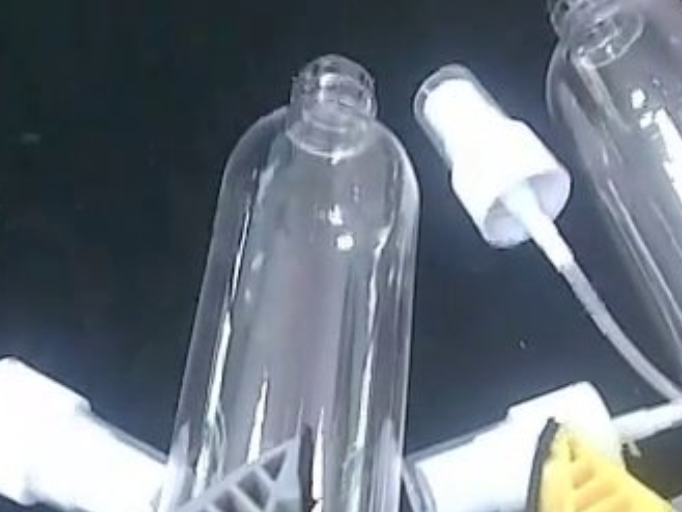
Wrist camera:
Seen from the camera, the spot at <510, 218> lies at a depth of 22.4 cm.
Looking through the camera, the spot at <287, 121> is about 21.2 cm away.
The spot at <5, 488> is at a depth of 19.0 cm.
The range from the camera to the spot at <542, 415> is 19.2 cm.
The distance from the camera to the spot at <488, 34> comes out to 27.4 cm.
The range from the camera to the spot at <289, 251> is 19.5 cm.
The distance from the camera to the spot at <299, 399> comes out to 17.9 cm.
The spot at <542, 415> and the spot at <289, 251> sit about 6.3 cm from each other.
